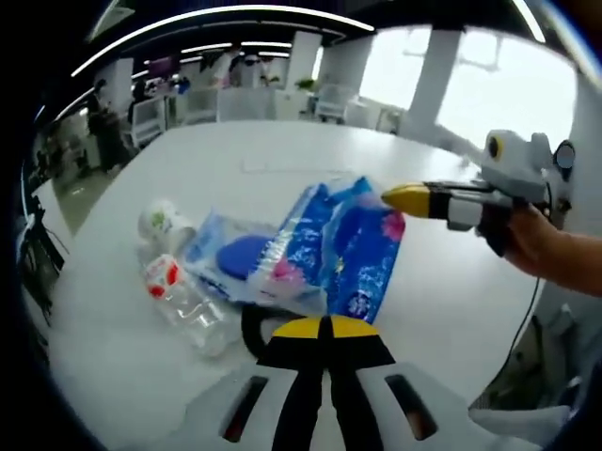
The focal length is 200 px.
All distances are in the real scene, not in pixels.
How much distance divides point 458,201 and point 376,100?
406.9 cm

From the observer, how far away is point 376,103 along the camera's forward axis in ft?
9.81

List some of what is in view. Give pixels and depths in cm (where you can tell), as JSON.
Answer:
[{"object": "paper cup", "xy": [158, 224], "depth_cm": 20.4}, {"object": "clear bottle", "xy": [183, 303]}]

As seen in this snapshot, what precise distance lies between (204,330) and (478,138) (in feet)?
8.91

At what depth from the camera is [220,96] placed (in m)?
0.96

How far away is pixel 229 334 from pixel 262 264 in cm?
10.4

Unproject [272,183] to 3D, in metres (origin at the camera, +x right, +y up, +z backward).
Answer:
(-0.105, 0.105, -0.420)

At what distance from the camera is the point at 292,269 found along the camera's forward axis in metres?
0.15

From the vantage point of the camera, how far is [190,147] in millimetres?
534

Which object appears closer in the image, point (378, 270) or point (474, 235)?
point (378, 270)

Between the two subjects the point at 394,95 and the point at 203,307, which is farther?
the point at 394,95

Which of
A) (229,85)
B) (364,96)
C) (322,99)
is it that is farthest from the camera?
(364,96)

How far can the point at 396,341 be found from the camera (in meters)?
0.21

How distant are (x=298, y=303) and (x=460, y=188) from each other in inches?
7.93

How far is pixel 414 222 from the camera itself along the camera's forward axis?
16.16 inches

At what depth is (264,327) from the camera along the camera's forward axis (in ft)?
0.65

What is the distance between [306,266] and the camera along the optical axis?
0.16 m

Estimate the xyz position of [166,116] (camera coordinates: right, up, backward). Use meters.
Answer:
(-2.582, 1.932, -2.189)
